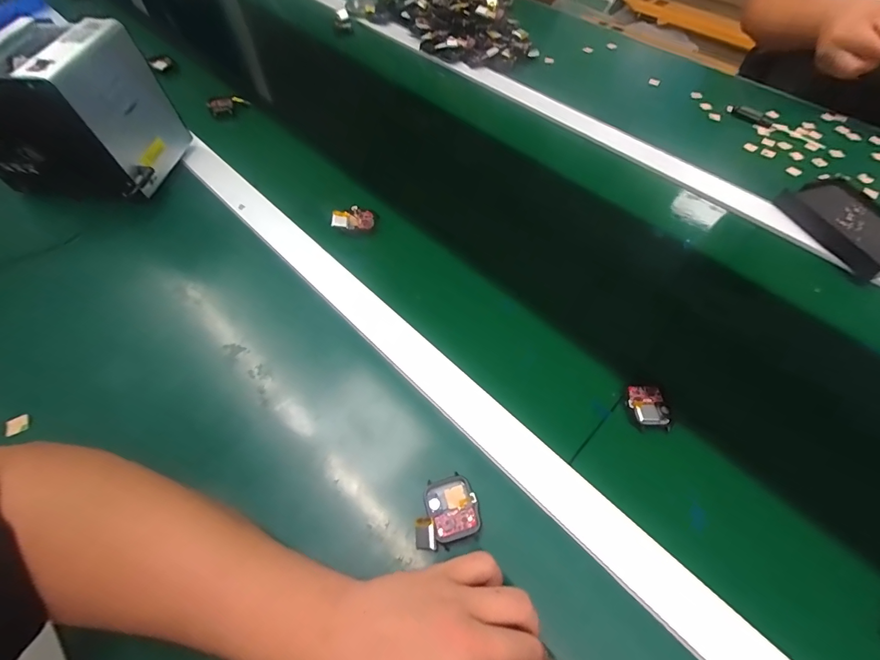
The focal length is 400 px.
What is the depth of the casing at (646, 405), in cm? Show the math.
Opposite edges: (648, 385), (648, 427)
True size ≈ 3.7 cm
Apparent size = 427 − 385 = 42 px
Distance from the camera = focal length × true size ÷ apparent size = 400 × 3.7 ÷ 42 = 35.2 cm
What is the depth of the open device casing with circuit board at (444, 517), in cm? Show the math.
Opposite edges: (448, 477), (448, 550)
True size ≈ 5.5 cm
Apparent size = 550 − 477 = 73 px
Distance from the camera = focal length × true size ÷ apparent size = 400 × 5.5 ÷ 73 = 30.1 cm
